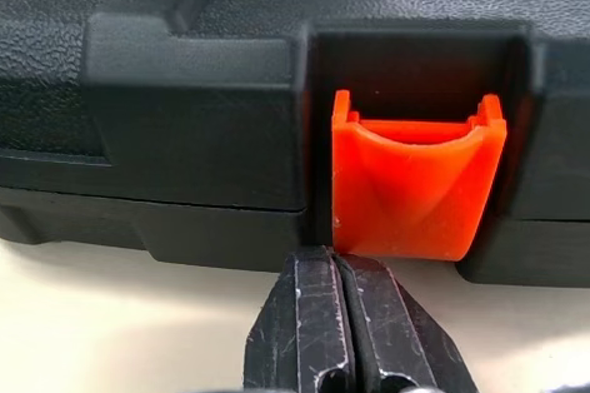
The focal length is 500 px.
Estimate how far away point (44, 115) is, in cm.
8.9
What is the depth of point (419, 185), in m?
0.08
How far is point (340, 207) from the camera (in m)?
0.09
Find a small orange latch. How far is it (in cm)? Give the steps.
Position in the image: (411, 182)
Edges: (333, 173), (493, 178)
Apparent span = sqrt((493 - 333)^2 + (178 - 173)^2) = 160 px
Real span ≈ 2.6 cm
Distance from the camera = focal length * real span / apparent span = 500 * 2.6 / 160 = 8.1 cm
